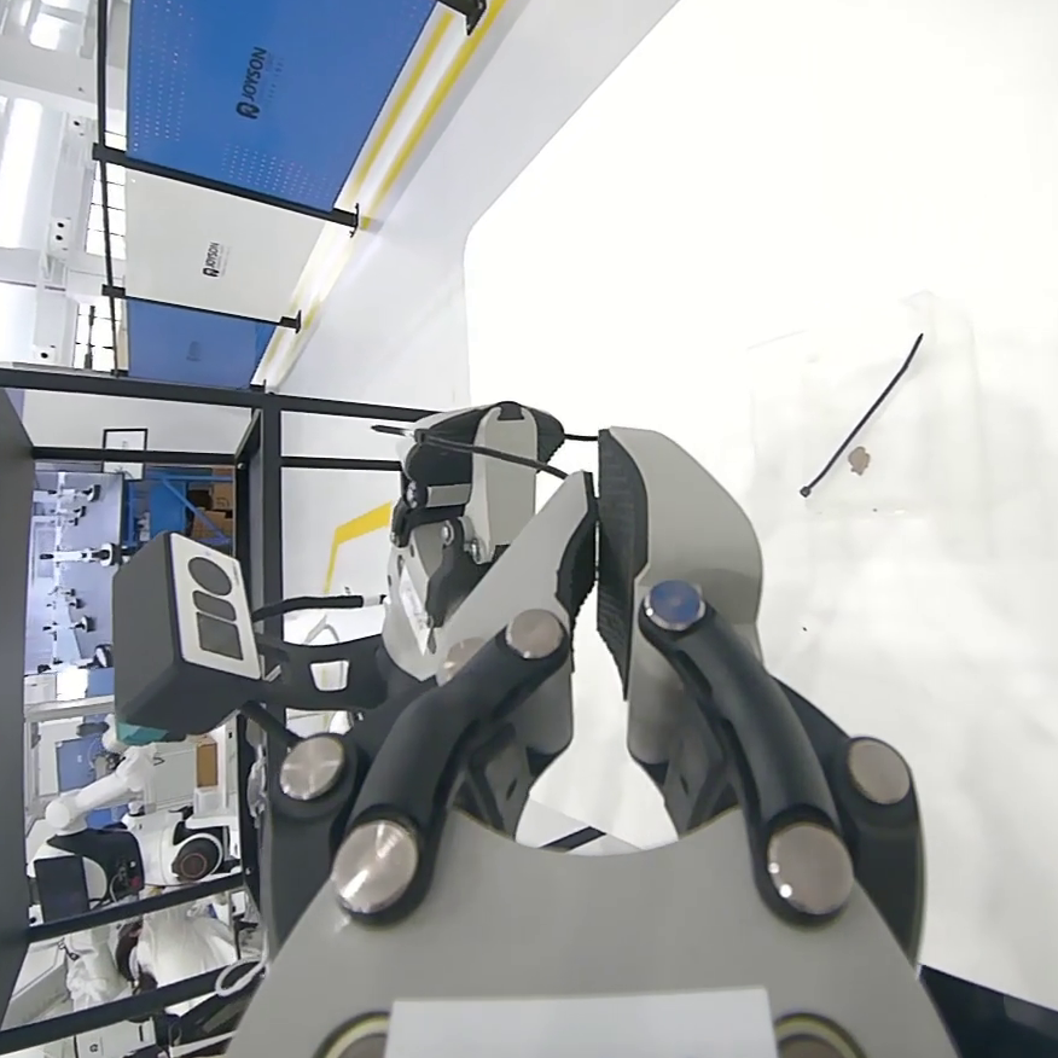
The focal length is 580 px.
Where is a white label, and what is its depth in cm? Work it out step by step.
Pixel: (666, 1034)
Endpoints: (389, 1034), (773, 1034)
Size in pixels = 773 - 389 = 384 px
True size ≈ 3.3 cm
Distance = focal length * true size / size in pixels = 580 * 3.3 / 384 = 5.0 cm
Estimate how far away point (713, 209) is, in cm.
39.0
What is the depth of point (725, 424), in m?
0.375
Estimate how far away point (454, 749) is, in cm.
7.1
